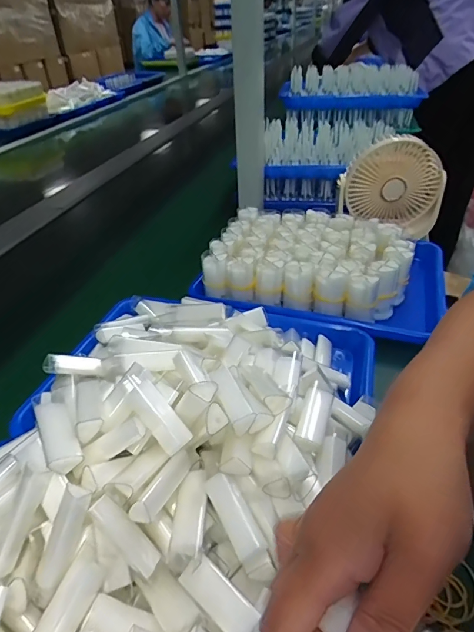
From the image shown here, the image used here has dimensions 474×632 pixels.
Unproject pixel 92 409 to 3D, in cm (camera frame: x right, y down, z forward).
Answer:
(-10.4, 6.7, 30.3)

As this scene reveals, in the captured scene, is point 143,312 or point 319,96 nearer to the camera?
point 143,312

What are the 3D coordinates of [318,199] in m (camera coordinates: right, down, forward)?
(0.160, -0.229, 0.826)

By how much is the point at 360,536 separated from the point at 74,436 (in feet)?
0.667

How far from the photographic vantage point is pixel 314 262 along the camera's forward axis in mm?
531

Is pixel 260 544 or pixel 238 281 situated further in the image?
pixel 238 281

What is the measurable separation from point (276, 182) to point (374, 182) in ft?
0.701

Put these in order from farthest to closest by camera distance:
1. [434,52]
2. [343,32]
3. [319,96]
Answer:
[343,32] > [434,52] > [319,96]

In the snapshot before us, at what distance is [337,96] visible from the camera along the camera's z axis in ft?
3.008

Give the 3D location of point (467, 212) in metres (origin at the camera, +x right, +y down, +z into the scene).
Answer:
(0.939, -0.420, 1.715)

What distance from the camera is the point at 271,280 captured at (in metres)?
0.530

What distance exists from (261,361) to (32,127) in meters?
1.476

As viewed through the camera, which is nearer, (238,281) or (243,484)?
(243,484)

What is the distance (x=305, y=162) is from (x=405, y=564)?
721mm

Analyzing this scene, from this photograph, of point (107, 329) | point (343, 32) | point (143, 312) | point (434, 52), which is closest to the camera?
point (107, 329)

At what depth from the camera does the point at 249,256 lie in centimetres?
54.4

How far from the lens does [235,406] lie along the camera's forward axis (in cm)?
29.9

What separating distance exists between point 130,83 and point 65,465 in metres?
2.030

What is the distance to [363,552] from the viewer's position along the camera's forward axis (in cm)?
16.3

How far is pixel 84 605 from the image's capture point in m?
0.256

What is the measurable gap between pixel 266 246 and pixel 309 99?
1.744ft

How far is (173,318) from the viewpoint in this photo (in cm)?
47.8

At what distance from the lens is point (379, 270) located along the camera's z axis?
0.504m
